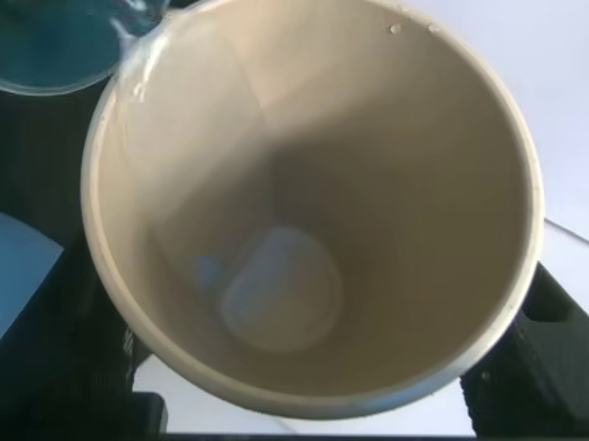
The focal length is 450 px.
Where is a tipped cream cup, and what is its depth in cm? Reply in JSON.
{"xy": [309, 195], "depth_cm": 13.6}
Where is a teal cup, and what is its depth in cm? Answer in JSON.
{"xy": [28, 18], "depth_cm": 12.7}
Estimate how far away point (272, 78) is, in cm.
10.5
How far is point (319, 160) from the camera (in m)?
0.126
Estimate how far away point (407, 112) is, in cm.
10.0
